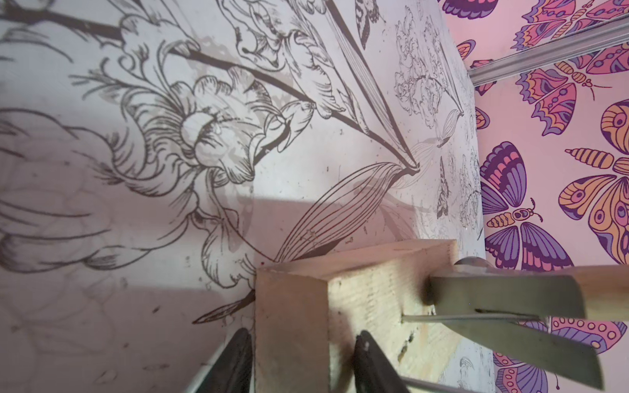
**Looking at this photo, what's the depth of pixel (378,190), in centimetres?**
21.5 cm

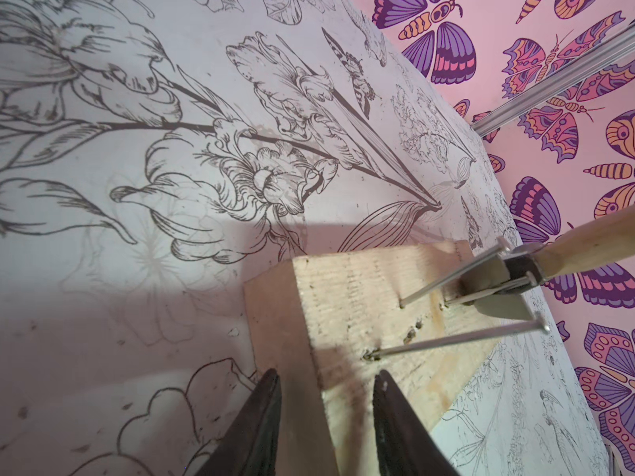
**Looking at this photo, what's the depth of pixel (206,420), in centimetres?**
9.9 cm

